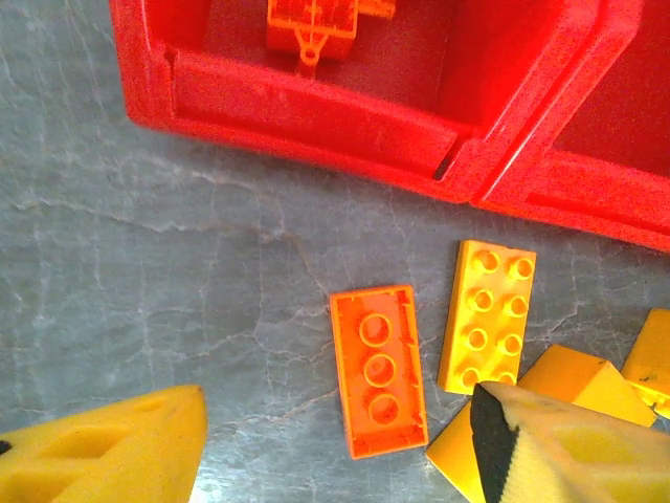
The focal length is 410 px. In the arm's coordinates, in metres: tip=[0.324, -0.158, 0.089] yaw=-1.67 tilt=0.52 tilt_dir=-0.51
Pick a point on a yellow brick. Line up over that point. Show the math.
Yellow brick: pixel (647, 364)
Where the gripper would land: (296, 342)
Offset right in the image ~ 0.156 m
Offset up in the image ~ -0.016 m
Image right, in the arm's axes = (cos(yaw), sin(yaw)) = (cos(-1.67), sin(-1.67)) = (-0.099, -0.995)
Image up, in the arm's axes = (-sin(yaw), cos(yaw)) = (0.995, -0.099)
Move = offset right * image right + offset up * image up = 0.156 * (-0.099, -0.995) + (-0.016) * (0.995, -0.099) = (-0.031, -0.154) m
Goal = tip + move = (0.324, -0.158) + (-0.031, -0.154) = (0.293, -0.312) m
Distance to move = sqrt((-0.031)**2 + (-0.154)**2) = 0.157 m
Lined up to begin with (within 0.02 m)? 0.157 >= 0.02, so no
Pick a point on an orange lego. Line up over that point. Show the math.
Orange lego: pixel (373, 320)
Where the gripper would land: (296, 342)
Offset right in the image ~ 0.028 m
Offset up in the image ~ 0.010 m
Image right, in the arm's axes = (cos(yaw), sin(yaw)) = (cos(-1.67), sin(-1.67)) = (-0.099, -0.995)
Image up, in the arm's axes = (-sin(yaw), cos(yaw)) = (0.995, -0.099)
Move = offset right * image right + offset up * image up = 0.028 * (-0.099, -0.995) + 0.010 * (0.995, -0.099) = (0.007, -0.029) m
Goal = tip + move = (0.324, -0.158) + (0.007, -0.029) = (0.331, -0.187) m
Distance to move = sqrt(0.007**2 + (-0.029)**2) = 0.030 m
Lined up to begin with (within 0.02 m)? 0.030 >= 0.02, so no
